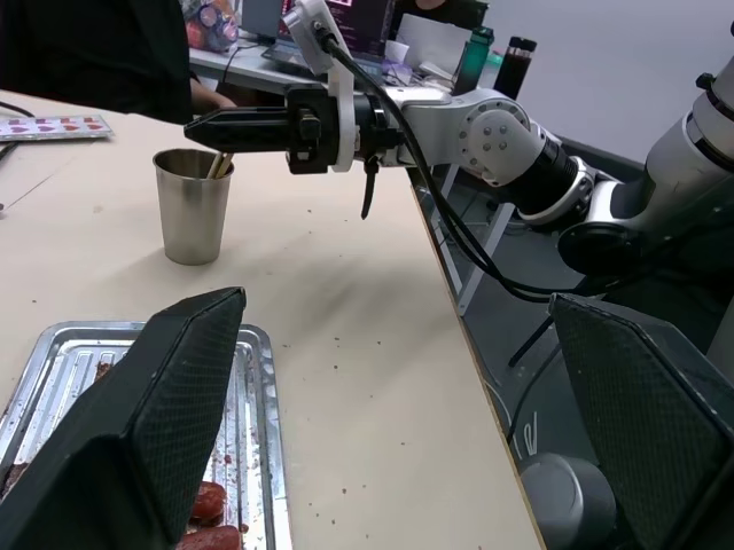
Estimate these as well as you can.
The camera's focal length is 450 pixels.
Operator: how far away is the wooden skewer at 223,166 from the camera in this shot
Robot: 36.2 cm
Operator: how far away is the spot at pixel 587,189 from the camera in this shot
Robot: 37.5 cm
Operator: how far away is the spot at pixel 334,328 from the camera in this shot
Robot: 35.0 cm
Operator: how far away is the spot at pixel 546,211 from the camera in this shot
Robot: 38.2 cm
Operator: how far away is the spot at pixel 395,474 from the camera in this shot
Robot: 25.2 cm
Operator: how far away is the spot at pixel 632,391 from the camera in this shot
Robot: 7.1 cm
